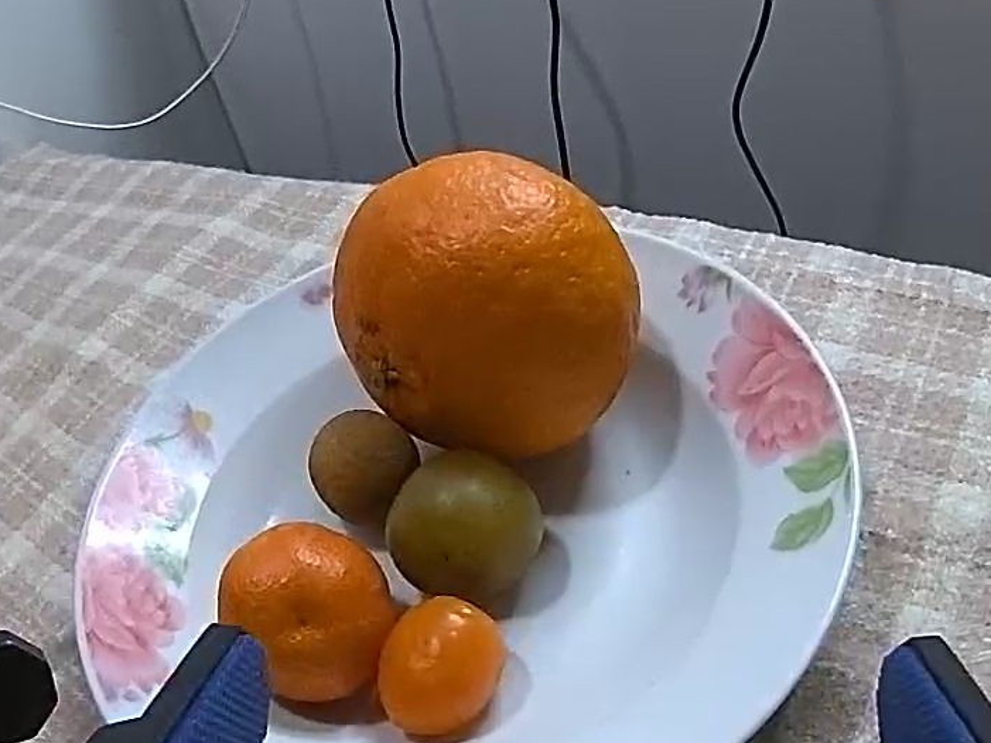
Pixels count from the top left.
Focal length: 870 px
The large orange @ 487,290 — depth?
17.3 centimeters.

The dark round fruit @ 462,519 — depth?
17.8 centimeters.

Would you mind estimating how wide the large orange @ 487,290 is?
7.0 centimeters.

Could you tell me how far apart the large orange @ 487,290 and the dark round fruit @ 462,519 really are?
4.7 centimeters.

